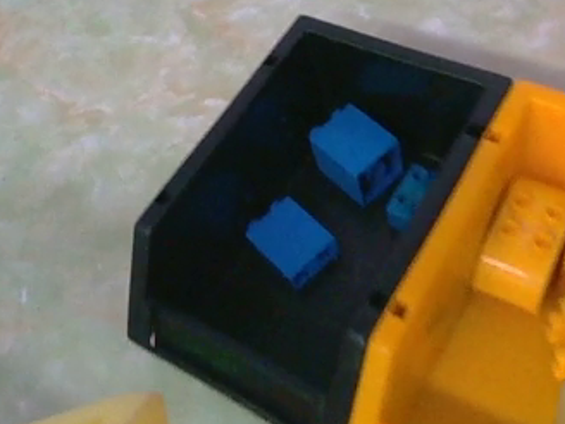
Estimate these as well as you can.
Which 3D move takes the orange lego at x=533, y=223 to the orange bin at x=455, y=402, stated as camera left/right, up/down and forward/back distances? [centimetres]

left 3.6, then down 8.2, then back 0.3

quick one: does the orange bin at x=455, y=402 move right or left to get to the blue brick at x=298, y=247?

left

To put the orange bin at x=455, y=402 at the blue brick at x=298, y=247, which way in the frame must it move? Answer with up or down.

up

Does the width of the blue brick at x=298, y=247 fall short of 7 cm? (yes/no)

Yes.

